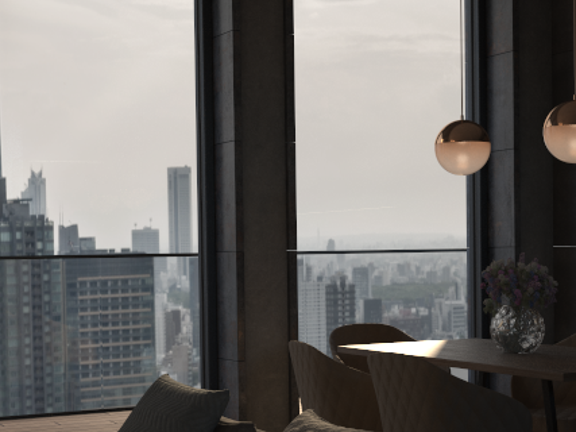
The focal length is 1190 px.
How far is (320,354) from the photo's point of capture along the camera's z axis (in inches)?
182

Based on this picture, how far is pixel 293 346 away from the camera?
15.8 feet

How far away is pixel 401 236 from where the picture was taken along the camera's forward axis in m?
7.37

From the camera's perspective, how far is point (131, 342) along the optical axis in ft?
21.3

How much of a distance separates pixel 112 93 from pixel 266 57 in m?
0.87

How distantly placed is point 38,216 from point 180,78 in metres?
1.13

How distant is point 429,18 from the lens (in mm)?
7521

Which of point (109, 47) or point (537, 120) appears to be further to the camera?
point (537, 120)

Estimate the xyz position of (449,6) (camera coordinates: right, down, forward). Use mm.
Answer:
(1003, -1301, 7597)

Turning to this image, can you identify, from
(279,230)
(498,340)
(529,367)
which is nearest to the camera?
(529,367)

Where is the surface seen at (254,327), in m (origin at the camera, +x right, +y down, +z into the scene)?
(-0.19, 0.62, 6.56)

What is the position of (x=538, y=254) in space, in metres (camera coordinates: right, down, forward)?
(1.56, 0.25, 7.54)

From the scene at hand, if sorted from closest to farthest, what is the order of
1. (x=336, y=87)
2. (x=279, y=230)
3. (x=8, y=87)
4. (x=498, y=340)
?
(x=498, y=340) < (x=8, y=87) < (x=279, y=230) < (x=336, y=87)

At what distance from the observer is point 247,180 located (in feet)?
21.6

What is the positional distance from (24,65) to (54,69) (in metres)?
0.16

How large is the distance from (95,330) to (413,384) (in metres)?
2.71

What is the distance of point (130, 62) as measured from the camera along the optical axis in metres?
6.55

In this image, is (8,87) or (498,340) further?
(8,87)

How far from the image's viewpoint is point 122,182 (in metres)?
6.50

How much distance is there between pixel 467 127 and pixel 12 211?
8.09 ft

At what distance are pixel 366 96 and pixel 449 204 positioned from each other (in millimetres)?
889

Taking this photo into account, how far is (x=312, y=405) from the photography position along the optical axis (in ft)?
15.5

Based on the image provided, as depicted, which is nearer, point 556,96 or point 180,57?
point 180,57
